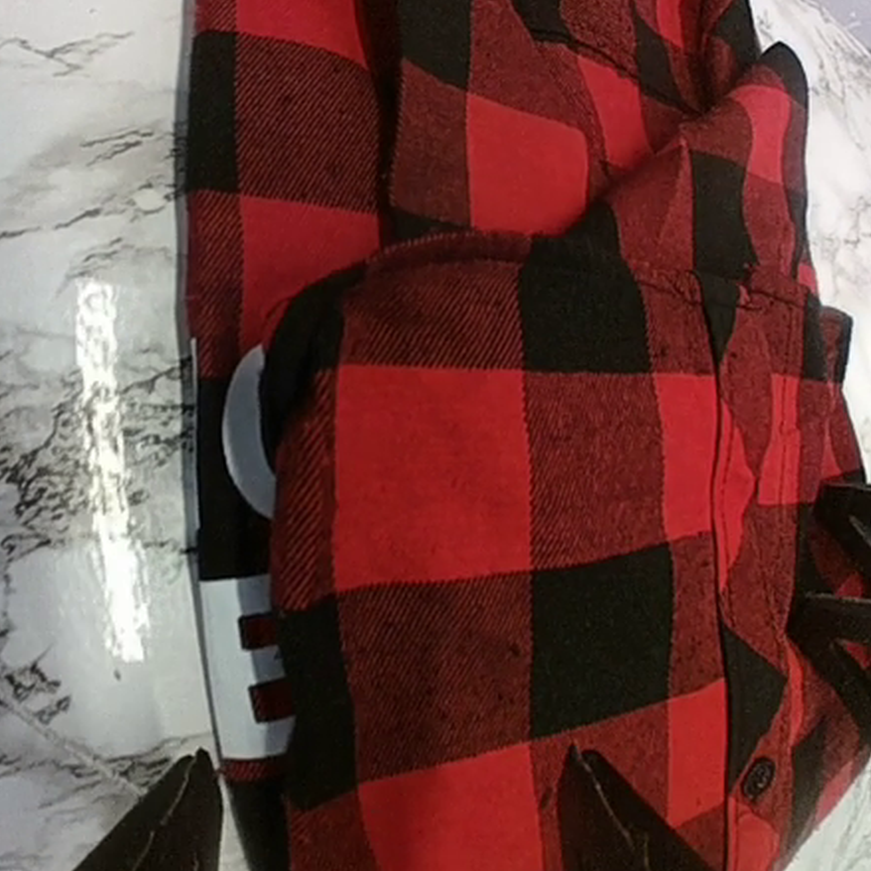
> With only leftward moves allowed in the camera's view, which of the button at (760, 776) or the flannel at (497, 201) should be moved to close the gap between them?
the button
> Listing the flannel at (497, 201) and the button at (760, 776) by position from left to right, someone accidentally reversed the order. Which ended up last, the flannel at (497, 201) or the button at (760, 776)?
the flannel
> If the picture were mirrored top-to-bottom, would the flannel at (497, 201) then sit nearer the bottom edge than the button at (760, 776)?
yes
